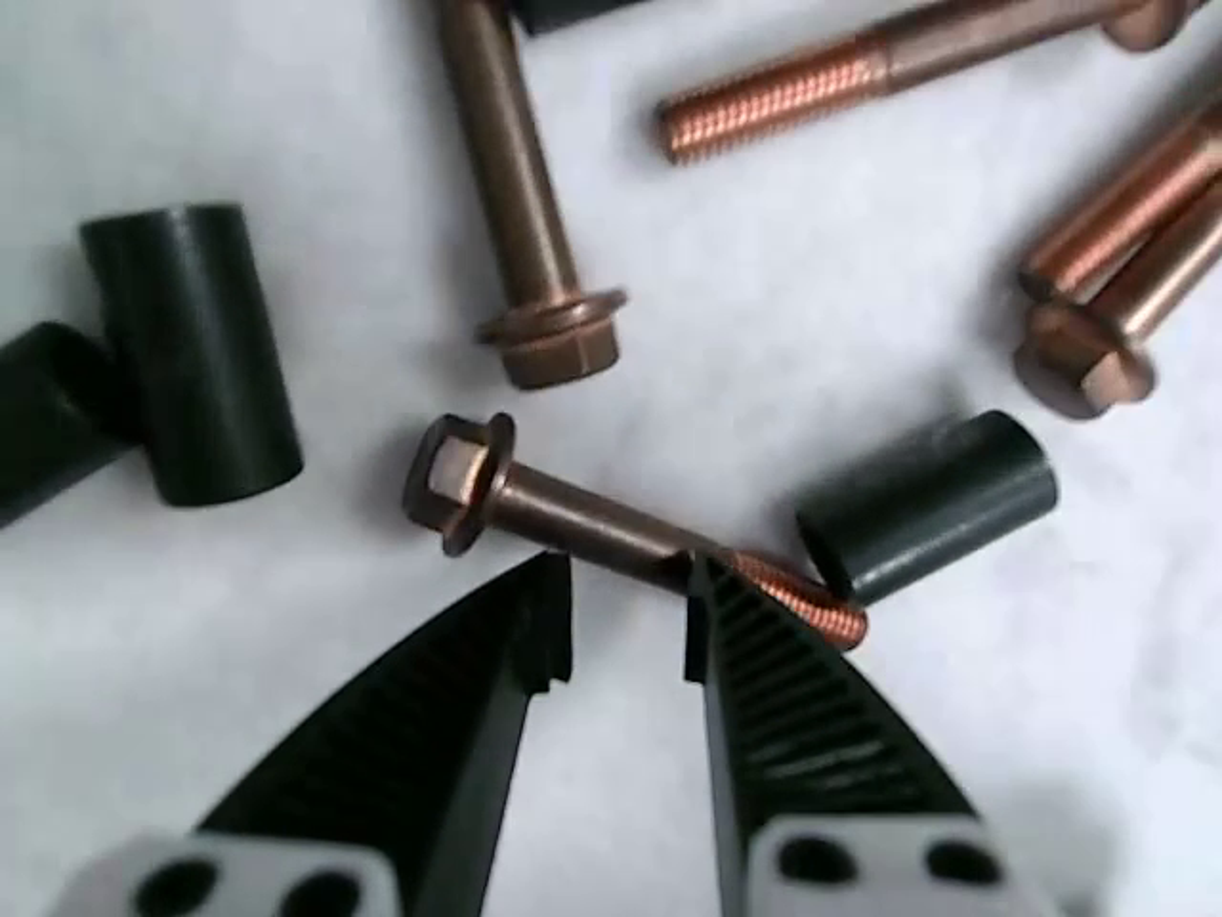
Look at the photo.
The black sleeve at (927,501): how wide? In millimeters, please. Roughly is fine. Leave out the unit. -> 17
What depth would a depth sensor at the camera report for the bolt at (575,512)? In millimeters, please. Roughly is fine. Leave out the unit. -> 121
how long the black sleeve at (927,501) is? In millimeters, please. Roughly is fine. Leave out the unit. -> 36
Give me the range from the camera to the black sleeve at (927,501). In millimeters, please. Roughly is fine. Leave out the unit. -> 123
